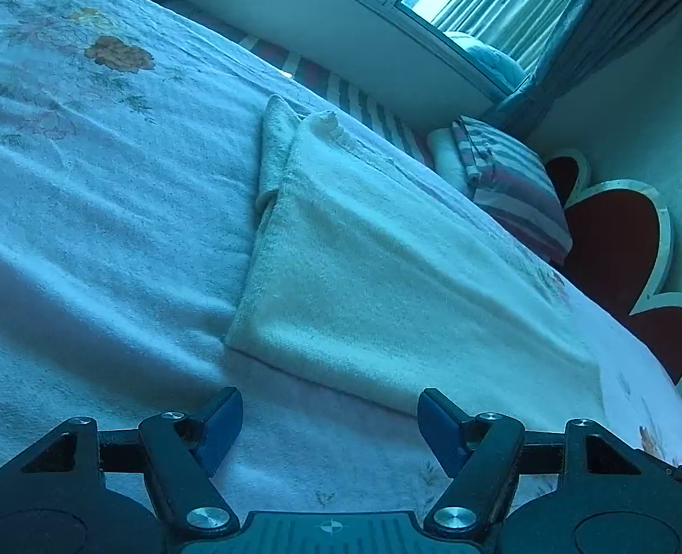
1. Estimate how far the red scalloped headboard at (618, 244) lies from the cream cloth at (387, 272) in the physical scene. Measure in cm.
About 166 centimeters
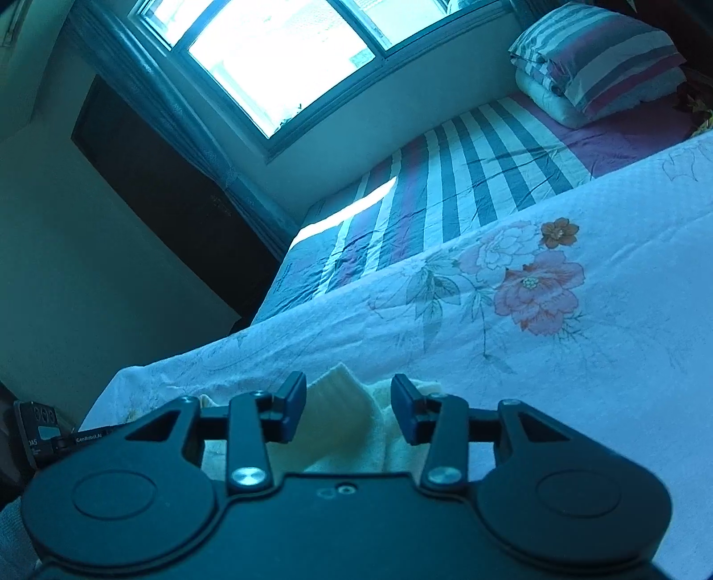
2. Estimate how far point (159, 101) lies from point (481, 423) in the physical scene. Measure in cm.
About 214 centimeters
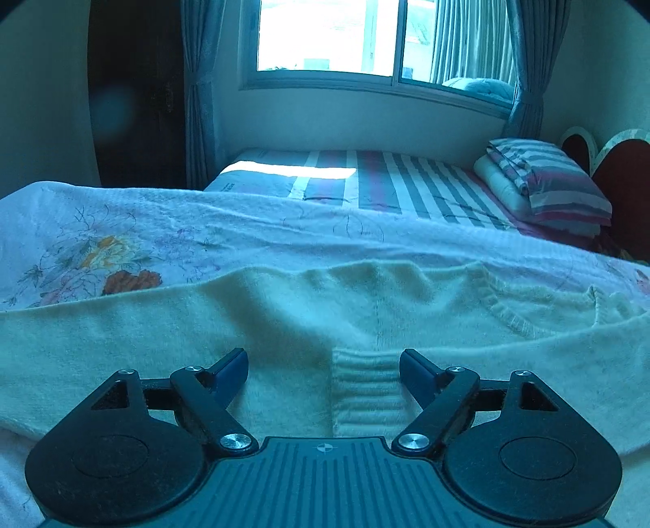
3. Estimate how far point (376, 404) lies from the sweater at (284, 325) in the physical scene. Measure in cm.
About 7 centimeters
